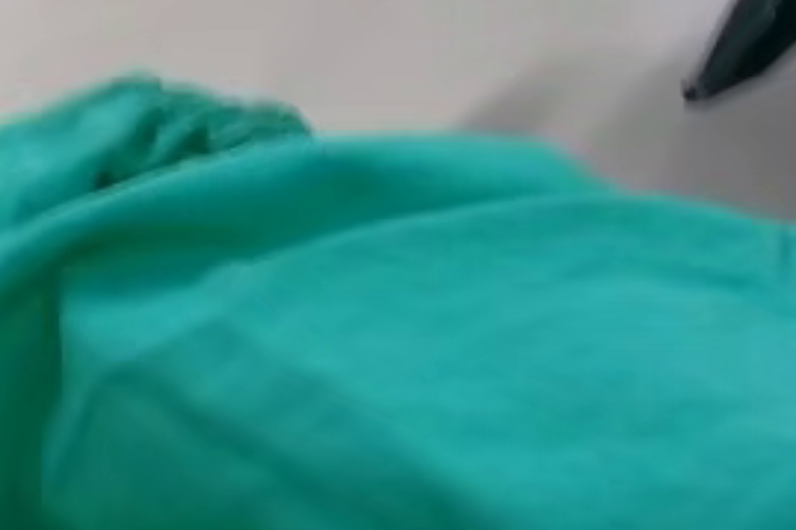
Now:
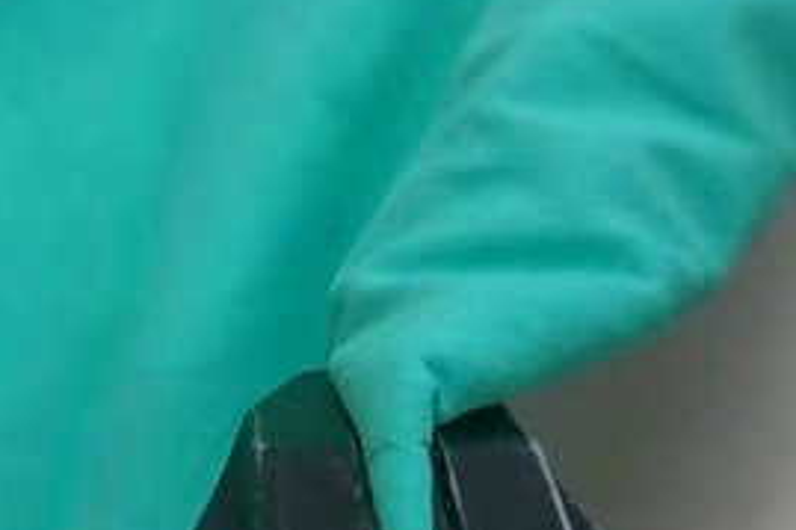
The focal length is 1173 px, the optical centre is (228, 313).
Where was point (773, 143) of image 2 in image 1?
moved
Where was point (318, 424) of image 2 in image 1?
on the gripper
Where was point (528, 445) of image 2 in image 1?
on the gripper
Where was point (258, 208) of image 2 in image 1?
out of view
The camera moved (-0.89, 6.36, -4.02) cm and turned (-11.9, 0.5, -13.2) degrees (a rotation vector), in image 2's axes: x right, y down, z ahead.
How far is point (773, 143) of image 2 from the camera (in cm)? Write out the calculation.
Same point in image 1: it moved, so can't triangulate
Estimated depth ≈ 10.6 cm
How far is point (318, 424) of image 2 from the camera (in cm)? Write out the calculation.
Same point in image 1: it moves with the camera, so can't triangulate
Estimated depth ≈ 7.6 cm
